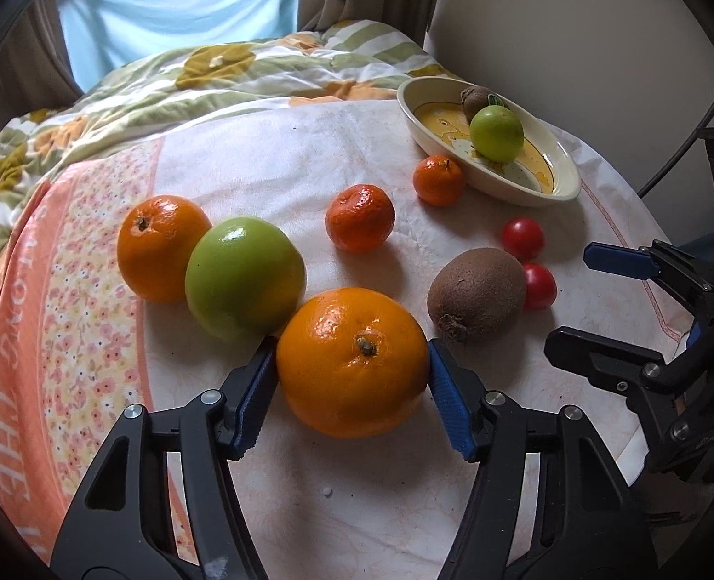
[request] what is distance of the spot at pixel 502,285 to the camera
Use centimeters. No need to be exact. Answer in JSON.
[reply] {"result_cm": 13}
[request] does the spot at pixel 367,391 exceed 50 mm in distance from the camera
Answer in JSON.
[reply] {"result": true}
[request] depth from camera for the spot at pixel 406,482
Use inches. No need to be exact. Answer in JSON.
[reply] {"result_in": 4}
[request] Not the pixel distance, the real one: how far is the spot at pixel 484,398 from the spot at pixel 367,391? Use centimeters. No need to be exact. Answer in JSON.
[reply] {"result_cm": 4}
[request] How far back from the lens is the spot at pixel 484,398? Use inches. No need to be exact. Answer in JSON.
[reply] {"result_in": 3}
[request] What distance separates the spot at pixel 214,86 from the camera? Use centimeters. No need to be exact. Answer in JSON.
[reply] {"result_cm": 53}
